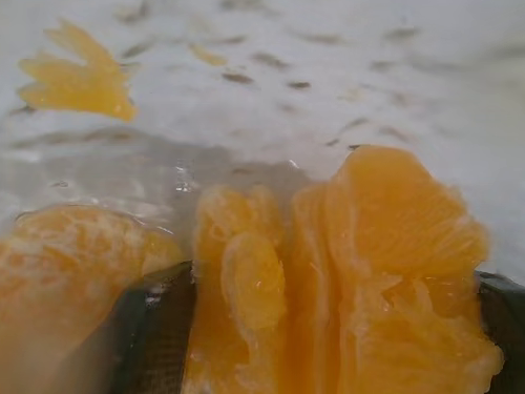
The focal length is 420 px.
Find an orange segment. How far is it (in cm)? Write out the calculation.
Pixel: (92, 87)
Edges: (23, 60), (128, 75)
Span in pixels = sqrt((128 - 23)**2 + (75 - 60)**2) = 106 px
Physical span ~ 2.3 cm
Depth = focal length * physical span / span in pixels = 420 * 2.3 / 106 = 9.1 cm
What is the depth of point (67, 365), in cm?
6.6
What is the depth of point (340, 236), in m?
0.082
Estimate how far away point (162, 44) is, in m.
0.095
